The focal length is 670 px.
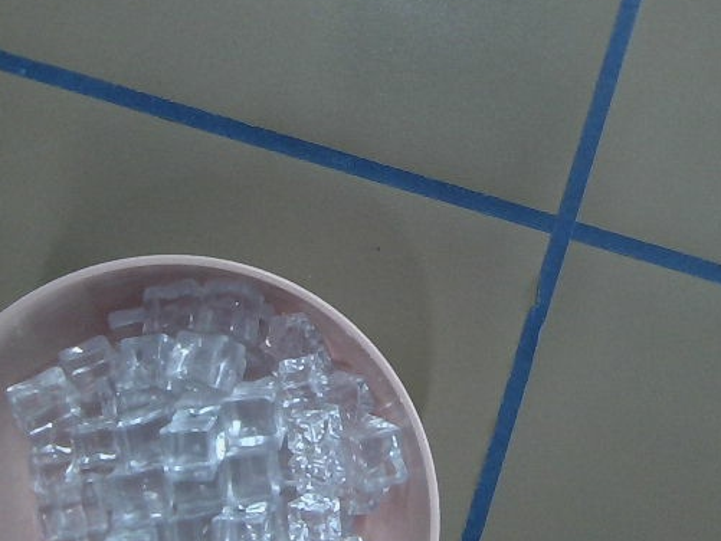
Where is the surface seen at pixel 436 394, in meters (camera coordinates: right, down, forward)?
(0.040, 0.066, 0.353)

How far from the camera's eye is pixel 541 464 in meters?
0.356

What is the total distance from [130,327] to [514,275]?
0.633 ft

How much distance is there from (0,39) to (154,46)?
0.259ft

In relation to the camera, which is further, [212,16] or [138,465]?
[212,16]

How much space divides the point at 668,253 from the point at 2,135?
0.353m

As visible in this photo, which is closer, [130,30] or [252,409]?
[252,409]

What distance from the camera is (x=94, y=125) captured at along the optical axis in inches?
13.44

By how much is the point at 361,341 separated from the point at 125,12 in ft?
0.719

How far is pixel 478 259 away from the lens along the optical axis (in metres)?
0.351

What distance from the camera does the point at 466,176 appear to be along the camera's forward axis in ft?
1.143

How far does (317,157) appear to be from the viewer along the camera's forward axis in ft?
1.134

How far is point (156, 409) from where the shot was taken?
0.945ft

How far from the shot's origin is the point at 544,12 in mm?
346

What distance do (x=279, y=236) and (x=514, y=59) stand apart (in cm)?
15.4

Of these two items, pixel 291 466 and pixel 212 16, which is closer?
pixel 291 466

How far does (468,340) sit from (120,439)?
0.579 ft

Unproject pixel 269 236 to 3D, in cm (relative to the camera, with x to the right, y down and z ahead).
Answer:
(-4.7, -1.8, 34.7)

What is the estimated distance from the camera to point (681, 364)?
0.356 meters

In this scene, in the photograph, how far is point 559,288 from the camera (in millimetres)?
353

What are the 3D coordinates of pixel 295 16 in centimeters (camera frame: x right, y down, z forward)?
(-3.4, -13.2, 34.2)
